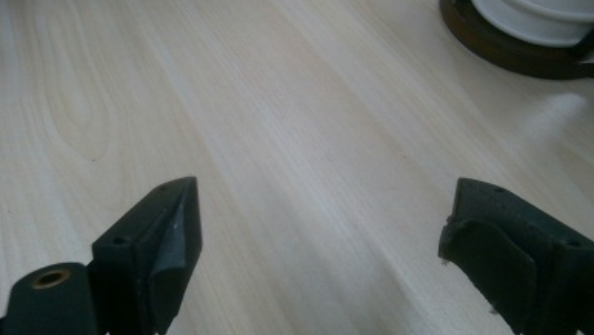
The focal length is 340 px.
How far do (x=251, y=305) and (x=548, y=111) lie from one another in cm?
17.5

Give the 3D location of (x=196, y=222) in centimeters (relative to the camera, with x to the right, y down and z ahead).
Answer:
(-2.8, 1.5, 9.2)

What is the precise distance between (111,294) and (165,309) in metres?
0.012

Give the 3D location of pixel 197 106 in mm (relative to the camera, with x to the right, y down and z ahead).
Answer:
(-52, -32, 174)

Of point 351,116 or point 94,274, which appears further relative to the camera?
point 351,116

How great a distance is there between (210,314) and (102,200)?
2.83 inches

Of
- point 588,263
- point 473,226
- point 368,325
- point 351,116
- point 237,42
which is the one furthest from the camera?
point 237,42

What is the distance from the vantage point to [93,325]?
50 mm

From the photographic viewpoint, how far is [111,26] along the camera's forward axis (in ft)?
0.667

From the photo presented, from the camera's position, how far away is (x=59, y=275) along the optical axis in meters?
0.062

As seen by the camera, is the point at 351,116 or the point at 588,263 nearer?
the point at 588,263

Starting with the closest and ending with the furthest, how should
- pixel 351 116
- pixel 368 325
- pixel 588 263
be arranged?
pixel 588 263, pixel 368 325, pixel 351 116

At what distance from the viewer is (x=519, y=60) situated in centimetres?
18.1

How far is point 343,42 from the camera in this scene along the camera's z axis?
0.649ft

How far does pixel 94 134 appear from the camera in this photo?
0.543 ft

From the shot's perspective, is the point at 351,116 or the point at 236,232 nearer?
the point at 236,232

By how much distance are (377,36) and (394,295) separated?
147mm

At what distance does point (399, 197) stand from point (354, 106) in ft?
0.177

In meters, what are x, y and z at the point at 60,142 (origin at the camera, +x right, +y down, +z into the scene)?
(-0.117, -0.013, 0.163)

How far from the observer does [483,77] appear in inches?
7.28

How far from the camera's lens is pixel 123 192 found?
0.493 ft

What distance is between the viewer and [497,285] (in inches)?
3.03

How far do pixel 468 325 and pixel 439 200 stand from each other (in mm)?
51
